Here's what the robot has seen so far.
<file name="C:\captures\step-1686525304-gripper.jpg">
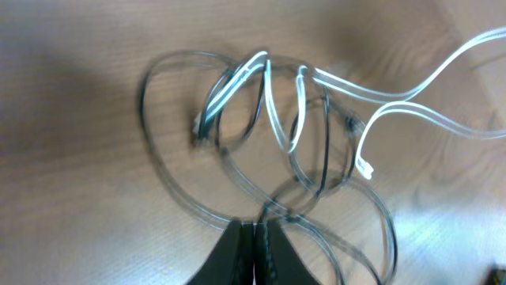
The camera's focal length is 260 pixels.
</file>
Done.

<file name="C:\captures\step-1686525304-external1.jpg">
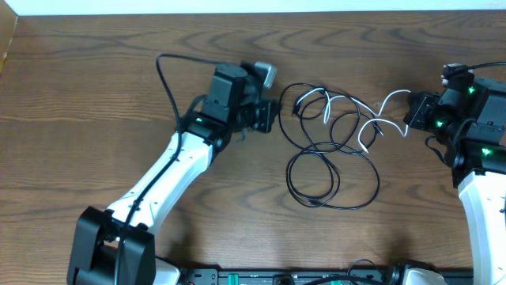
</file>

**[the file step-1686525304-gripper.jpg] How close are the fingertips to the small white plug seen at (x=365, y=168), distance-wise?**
31.6cm

